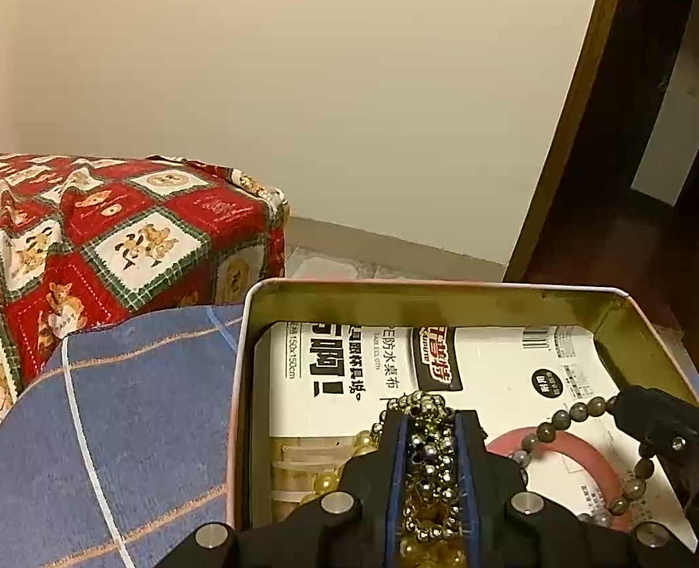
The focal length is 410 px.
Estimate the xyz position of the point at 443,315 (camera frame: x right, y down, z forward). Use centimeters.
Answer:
(4.7, 1.6, 20.1)

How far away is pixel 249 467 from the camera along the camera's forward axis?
0.147 meters

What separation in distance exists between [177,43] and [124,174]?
1.029 meters

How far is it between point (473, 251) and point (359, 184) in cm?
43.4

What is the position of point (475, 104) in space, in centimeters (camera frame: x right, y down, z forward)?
(33.3, -51.5, 105.0)

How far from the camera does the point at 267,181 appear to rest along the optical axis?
1.342m

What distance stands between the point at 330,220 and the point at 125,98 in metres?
0.935

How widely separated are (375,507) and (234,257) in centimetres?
31.7

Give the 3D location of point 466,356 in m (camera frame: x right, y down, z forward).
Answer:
(0.060, 0.037, 0.203)

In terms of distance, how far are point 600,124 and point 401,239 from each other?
193.0cm

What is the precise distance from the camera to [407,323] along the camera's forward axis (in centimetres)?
20.3

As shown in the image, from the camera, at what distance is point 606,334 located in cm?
20.9

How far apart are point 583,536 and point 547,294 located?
0.511 ft

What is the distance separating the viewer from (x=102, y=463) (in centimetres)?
14.1

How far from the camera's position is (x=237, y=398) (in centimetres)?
12.8

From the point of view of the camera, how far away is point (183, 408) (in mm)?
173

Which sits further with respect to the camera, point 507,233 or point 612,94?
point 612,94

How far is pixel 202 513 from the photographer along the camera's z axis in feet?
0.448

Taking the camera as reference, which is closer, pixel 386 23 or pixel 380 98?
pixel 386 23

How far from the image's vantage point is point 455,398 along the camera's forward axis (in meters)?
0.187

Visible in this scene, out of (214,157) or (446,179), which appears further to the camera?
(214,157)

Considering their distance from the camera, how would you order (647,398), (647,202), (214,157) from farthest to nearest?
(647,202)
(214,157)
(647,398)

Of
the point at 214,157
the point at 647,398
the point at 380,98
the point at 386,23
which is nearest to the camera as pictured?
the point at 647,398
